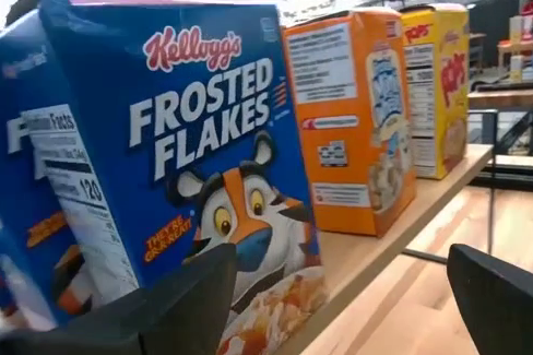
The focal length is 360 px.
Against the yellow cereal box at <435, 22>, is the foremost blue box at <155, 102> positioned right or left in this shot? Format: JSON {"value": "left"}
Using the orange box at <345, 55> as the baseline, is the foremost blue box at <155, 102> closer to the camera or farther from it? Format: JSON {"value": "closer"}
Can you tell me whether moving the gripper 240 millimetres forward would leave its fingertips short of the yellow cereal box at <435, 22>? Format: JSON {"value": false}
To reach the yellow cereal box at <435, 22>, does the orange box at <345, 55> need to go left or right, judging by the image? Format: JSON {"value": "right"}
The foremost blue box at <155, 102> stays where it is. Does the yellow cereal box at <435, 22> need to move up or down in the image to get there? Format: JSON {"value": "down"}
